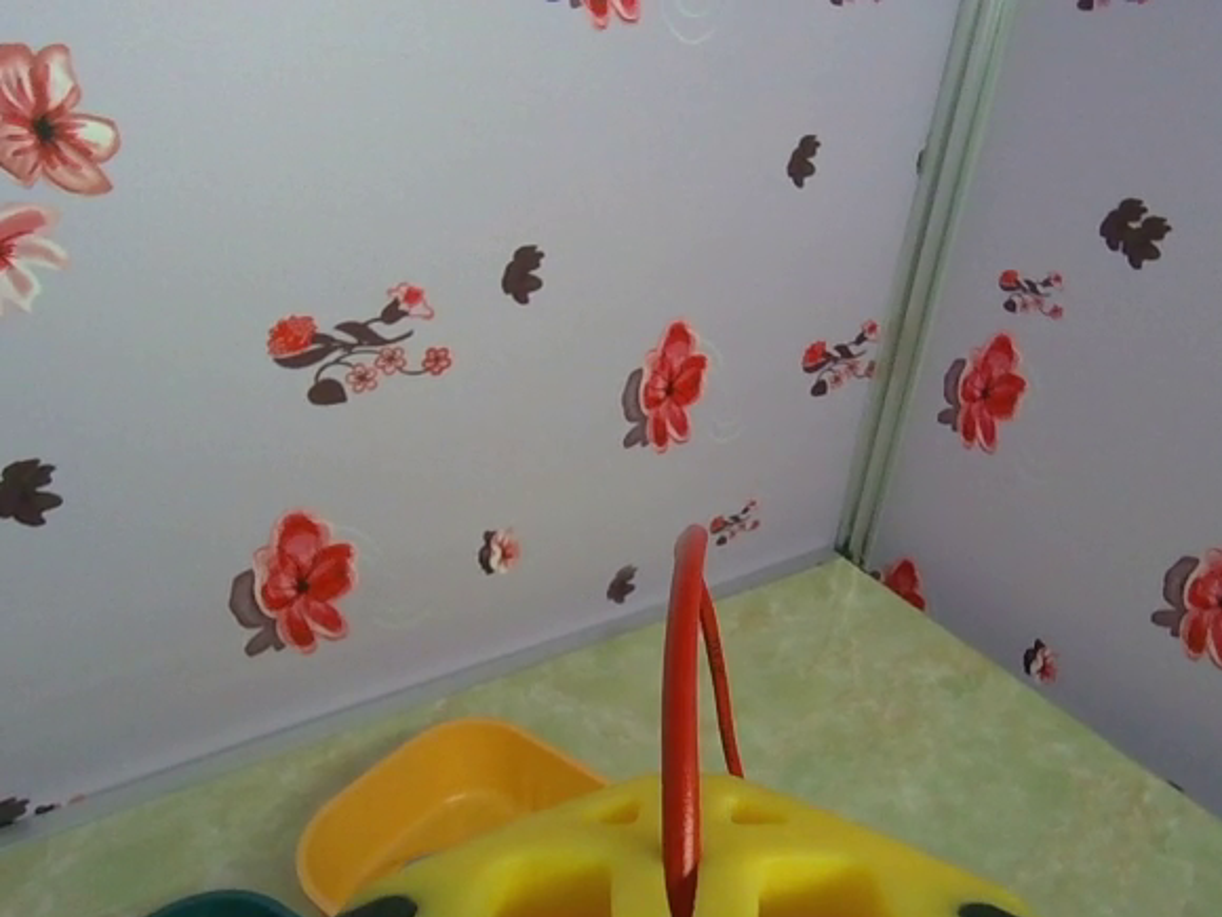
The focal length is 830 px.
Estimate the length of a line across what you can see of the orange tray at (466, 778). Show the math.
Actual size ~ 16.1 cm
Opposite edges: (297, 861), (544, 744)
Apparent size = sqrt((544 - 297)**2 + (861 - 744)**2) = 273 px
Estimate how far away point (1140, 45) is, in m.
0.64
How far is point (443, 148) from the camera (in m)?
0.53
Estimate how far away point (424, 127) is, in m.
0.51
